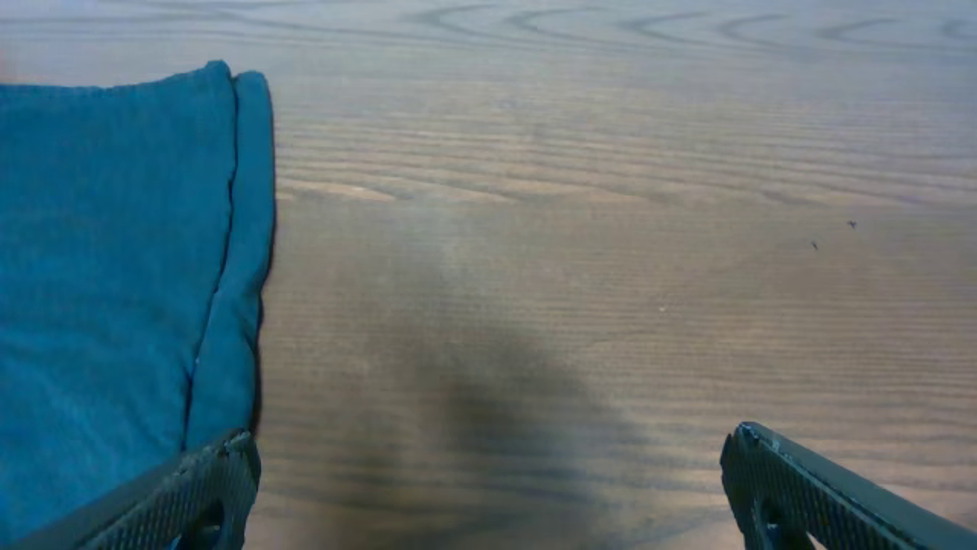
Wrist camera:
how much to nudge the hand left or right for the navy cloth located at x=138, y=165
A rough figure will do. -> The lateral offset of the navy cloth located at x=138, y=165 from the gripper fingertips is 22 centimetres left.
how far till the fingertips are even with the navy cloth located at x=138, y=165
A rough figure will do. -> In the gripper's forward direction, the gap from the tips to the navy cloth located at x=138, y=165 measures 23 centimetres.
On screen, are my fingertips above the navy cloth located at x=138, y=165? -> No.
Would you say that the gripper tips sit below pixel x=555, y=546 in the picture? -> No.
